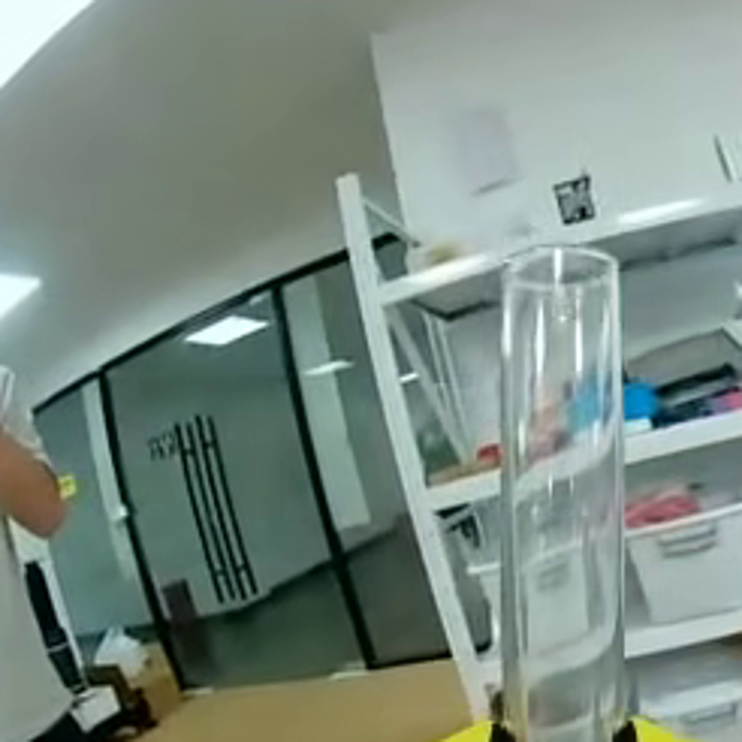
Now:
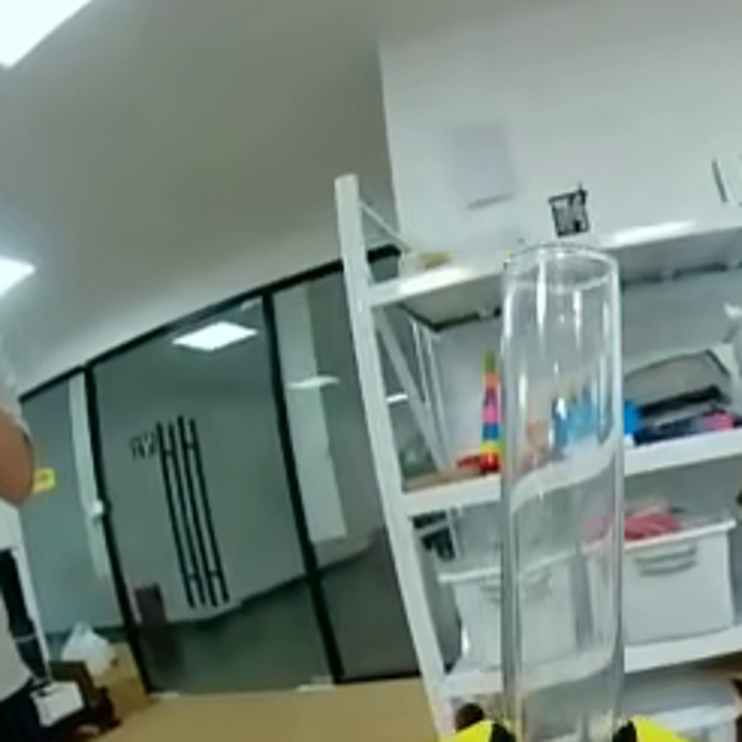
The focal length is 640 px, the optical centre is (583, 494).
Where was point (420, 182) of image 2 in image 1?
[422, 169]
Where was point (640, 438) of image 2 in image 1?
[657, 420]
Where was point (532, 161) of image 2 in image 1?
[531, 140]
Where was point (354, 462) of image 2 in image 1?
[374, 449]
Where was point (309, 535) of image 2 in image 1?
[332, 522]
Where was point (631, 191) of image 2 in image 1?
[635, 163]
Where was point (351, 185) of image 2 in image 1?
[353, 184]
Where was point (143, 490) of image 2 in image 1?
[164, 490]
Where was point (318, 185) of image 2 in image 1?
[319, 179]
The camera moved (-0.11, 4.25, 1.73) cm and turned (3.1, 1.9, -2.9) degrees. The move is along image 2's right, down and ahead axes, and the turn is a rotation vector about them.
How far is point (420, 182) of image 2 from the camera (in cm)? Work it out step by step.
In image 1: (422, 169)
Lens distortion: too large to triangulate
Depth ≈ 173.1 cm
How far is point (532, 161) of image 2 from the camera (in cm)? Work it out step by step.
In image 1: (531, 140)
Lens distortion: too large to triangulate
Depth ≈ 169.7 cm
